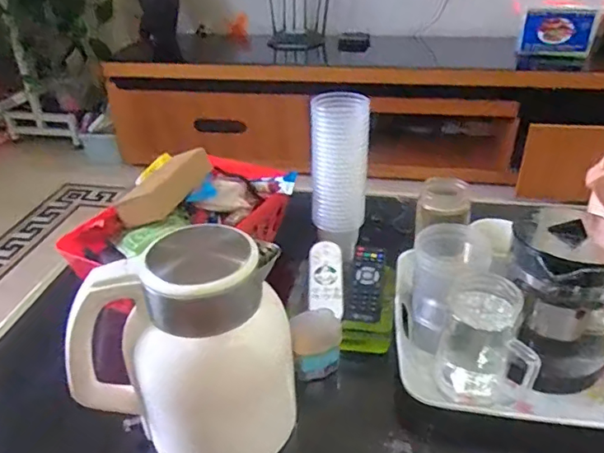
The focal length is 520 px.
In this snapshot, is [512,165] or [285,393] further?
[512,165]

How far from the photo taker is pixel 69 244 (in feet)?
2.35

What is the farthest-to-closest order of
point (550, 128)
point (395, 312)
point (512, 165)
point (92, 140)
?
point (92, 140), point (512, 165), point (550, 128), point (395, 312)

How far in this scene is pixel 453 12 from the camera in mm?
2037

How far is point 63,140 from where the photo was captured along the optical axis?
2.09 metres

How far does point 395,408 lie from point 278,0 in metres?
1.76

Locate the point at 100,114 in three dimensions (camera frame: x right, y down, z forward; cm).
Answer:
(-75.7, -41.8, 194.4)

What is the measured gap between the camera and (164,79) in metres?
1.81

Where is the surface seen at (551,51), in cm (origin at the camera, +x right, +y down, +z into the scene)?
(80.2, -56.3, 166.6)

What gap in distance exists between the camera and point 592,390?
59.1cm

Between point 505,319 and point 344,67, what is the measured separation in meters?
1.56

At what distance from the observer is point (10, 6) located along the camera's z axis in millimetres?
2068

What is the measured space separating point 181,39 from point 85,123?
533 millimetres

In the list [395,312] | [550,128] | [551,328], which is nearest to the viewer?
[551,328]

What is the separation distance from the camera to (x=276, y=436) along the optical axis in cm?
52.3

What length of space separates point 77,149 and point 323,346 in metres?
1.84

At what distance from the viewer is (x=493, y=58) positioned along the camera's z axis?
190.0 cm

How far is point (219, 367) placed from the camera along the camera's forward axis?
0.45m

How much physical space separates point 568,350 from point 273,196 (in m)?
0.43

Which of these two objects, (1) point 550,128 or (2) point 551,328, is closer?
(2) point 551,328

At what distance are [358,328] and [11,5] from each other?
83.67 inches

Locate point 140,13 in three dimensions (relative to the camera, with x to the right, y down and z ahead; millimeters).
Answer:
(-645, -851, 2073)

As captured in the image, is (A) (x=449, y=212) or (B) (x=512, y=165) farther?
(B) (x=512, y=165)
